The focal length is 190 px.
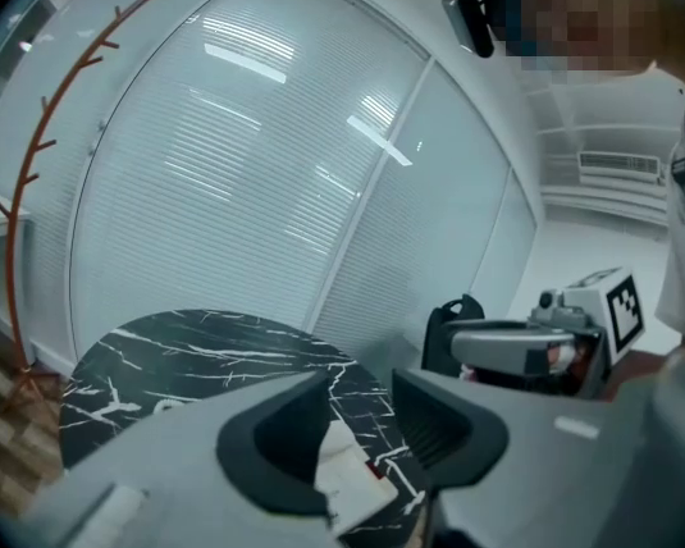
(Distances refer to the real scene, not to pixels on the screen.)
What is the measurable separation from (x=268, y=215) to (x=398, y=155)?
2.295ft

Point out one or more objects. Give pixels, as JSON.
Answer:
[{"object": "blinds-covered glass wall", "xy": [256, 183]}, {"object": "phone", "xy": [352, 480]}, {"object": "coat stand", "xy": [39, 145]}]

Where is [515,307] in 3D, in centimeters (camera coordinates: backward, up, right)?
(-195.4, -42.6, 222.1)

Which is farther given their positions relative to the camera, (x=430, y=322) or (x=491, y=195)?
(x=491, y=195)

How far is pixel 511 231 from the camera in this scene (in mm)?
1542

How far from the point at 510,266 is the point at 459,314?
1.491m

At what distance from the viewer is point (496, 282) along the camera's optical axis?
161.4 cm

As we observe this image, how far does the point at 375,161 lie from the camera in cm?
84.2

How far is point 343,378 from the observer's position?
2.006 feet

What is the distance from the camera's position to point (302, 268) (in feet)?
2.725

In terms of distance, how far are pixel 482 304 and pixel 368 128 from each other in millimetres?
1743

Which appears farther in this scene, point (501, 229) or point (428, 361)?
point (501, 229)

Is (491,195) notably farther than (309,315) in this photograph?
Yes

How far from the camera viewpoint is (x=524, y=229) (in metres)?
1.688

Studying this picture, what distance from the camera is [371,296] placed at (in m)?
0.999

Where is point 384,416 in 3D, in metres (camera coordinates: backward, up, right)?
(-0.468, -0.409, 0.119)

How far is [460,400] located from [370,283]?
91.8cm

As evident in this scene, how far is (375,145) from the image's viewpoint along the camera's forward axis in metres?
0.820
